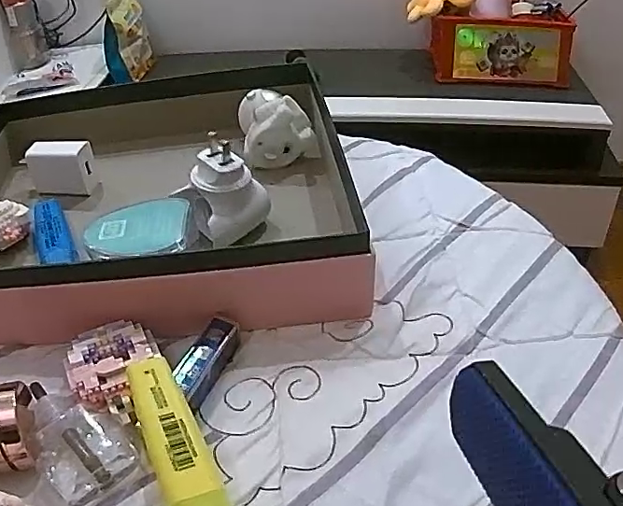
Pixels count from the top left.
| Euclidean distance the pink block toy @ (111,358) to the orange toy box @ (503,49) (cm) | 117.2 |
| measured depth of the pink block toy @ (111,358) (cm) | 28.3 |
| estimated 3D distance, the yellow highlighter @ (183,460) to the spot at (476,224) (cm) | 24.6 |
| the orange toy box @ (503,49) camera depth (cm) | 119.3 |
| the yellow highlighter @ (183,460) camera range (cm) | 23.8 |
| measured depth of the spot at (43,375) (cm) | 29.9 |
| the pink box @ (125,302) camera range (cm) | 30.1 |
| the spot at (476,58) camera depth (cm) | 121.7 |
